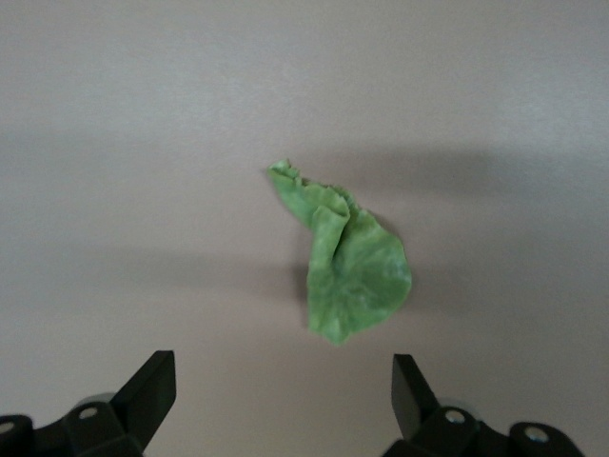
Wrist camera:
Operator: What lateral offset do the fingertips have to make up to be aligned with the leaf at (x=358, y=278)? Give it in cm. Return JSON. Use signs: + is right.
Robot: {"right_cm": 4.9}
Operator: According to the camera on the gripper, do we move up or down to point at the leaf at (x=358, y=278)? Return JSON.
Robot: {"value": "up"}
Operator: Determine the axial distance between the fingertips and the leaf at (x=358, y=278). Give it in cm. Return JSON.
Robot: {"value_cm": 12.3}
